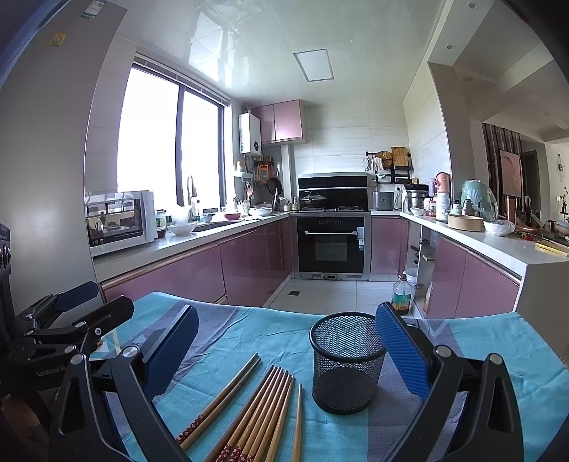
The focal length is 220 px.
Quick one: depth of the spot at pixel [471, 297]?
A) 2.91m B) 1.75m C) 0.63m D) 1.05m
C
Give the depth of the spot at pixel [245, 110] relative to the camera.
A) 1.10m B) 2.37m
B
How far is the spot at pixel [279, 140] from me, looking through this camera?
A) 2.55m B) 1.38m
A
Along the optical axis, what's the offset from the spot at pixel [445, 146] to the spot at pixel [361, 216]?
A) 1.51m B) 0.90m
B
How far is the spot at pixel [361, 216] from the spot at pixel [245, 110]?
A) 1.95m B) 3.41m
A
